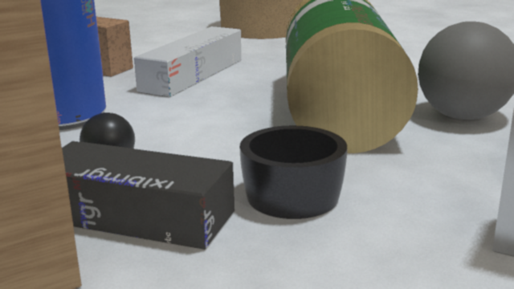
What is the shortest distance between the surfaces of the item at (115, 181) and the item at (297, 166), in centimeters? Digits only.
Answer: 0.6
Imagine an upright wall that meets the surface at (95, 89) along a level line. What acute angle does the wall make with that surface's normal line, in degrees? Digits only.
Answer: 90
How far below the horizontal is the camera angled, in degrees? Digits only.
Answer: 23
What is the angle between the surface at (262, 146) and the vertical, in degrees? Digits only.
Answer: 3
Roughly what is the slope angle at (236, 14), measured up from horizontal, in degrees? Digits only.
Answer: 88
